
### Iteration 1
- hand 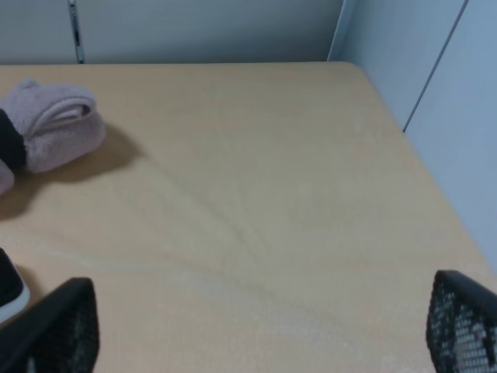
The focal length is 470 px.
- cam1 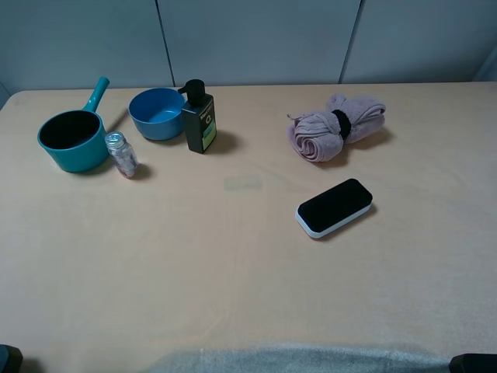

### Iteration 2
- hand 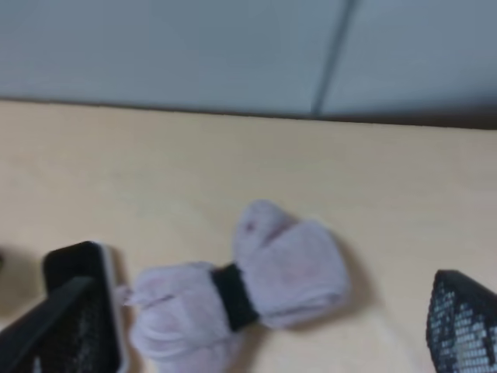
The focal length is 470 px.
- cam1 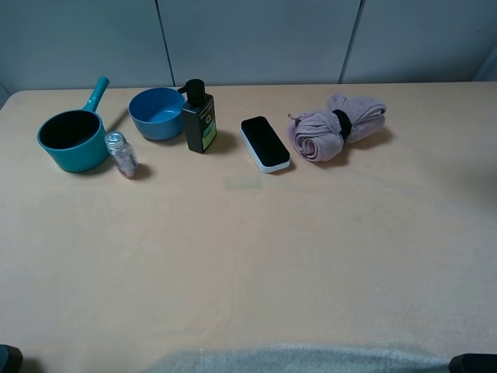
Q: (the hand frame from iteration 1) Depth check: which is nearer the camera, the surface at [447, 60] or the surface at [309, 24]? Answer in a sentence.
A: It looks like the surface at [447, 60] is nearer.
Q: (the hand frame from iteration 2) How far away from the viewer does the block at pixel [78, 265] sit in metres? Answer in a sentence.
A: It's roughly 0.453 m from the lens.
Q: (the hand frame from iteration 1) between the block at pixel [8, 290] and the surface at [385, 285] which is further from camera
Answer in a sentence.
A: The surface at [385, 285] is farther.
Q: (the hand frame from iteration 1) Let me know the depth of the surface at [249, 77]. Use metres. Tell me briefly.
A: Somewhere near 0.667 m.
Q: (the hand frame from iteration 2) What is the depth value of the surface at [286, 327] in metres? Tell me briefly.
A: 0.451 m.
